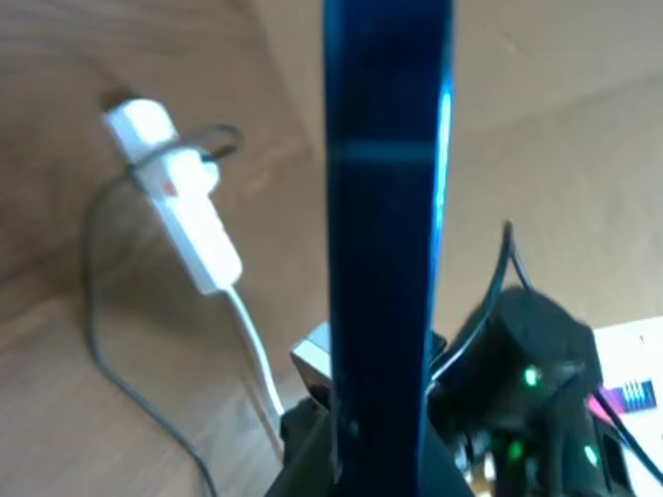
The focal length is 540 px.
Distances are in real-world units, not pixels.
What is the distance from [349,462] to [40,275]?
43.4cm

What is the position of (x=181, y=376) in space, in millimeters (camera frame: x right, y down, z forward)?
(-144, 124, 536)

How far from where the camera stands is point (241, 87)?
800 millimetres

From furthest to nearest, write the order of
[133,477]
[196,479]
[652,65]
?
[652,65], [196,479], [133,477]

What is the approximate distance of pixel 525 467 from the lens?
307mm

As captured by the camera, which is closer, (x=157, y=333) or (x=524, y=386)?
(x=524, y=386)

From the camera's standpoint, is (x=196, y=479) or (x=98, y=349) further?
(x=196, y=479)

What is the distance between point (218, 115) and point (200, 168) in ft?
0.647

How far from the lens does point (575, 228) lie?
858mm

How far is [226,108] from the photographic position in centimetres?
74.6

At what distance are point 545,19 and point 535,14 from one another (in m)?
0.016

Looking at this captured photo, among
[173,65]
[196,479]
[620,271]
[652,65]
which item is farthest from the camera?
[620,271]

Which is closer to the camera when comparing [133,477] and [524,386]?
[524,386]

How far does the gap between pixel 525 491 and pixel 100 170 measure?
44.4 cm

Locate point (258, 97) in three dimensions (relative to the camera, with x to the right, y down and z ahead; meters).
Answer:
(-0.109, -0.230, 0.835)

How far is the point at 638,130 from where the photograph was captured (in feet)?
2.516

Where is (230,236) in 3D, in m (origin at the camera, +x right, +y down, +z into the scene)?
(-0.122, -0.014, 0.670)

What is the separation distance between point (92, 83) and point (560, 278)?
75.2cm

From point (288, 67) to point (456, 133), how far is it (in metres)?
0.307

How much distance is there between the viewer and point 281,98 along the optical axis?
2.992 feet

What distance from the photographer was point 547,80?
2.587ft

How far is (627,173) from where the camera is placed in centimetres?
79.6

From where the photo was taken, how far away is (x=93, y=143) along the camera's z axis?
1.702 feet
